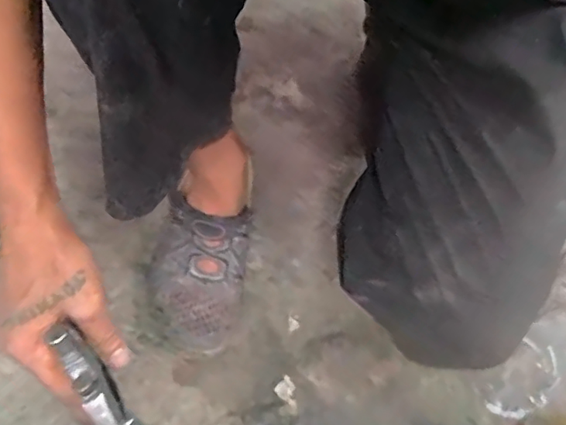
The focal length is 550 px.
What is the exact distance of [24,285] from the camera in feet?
1.114

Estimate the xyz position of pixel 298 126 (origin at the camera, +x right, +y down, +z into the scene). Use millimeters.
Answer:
(19, -117, 762)

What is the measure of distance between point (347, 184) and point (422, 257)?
0.259m

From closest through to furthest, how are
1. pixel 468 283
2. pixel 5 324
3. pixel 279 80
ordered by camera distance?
pixel 5 324 < pixel 468 283 < pixel 279 80

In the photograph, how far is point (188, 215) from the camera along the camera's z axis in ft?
1.934

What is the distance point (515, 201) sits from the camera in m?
0.475

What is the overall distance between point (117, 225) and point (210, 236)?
131 mm

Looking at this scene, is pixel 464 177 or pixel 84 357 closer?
pixel 84 357

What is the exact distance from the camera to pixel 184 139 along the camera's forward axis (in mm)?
452

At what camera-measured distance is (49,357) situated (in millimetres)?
340

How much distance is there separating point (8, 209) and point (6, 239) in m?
0.024

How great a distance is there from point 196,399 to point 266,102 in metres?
0.409

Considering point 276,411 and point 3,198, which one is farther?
point 276,411

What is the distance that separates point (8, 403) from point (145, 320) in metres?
0.176

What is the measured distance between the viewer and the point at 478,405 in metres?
0.614

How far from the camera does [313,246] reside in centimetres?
68.5

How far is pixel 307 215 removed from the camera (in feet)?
2.312

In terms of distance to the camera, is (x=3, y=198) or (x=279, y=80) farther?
(x=279, y=80)

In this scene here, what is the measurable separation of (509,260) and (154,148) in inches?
11.93

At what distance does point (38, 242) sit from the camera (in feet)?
1.127

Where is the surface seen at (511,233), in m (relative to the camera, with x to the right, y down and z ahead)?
(0.186, 0.017, 0.471)

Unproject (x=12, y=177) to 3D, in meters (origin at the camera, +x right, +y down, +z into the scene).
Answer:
(-0.175, -0.023, 0.340)

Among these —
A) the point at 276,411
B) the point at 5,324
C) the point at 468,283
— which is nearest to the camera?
the point at 5,324
